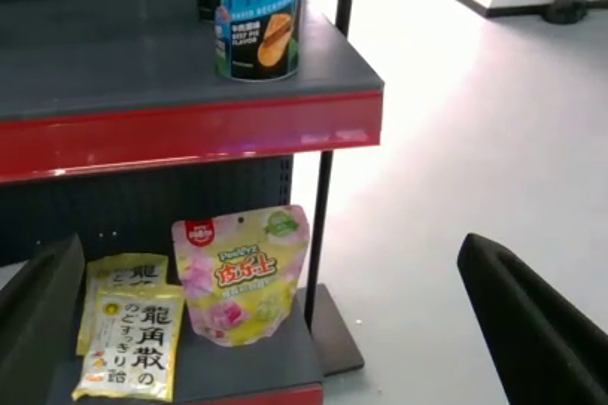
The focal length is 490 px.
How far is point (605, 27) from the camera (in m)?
2.739
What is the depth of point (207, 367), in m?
0.696
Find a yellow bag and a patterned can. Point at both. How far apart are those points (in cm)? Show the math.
Yellow bag: at (131, 268), depth ≈ 81.2 cm
Patterned can: at (257, 23), depth ≈ 34.1 cm
Gap in the image plane ≈ 25.1 cm
Depth gap = 81.2 - 34.1 = 47.1 cm
Straight-line distance = √(gap in the image plane² + depth gap²) = √(25.1² + 47.1²) = 53.4 cm
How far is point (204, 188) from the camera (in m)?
0.782
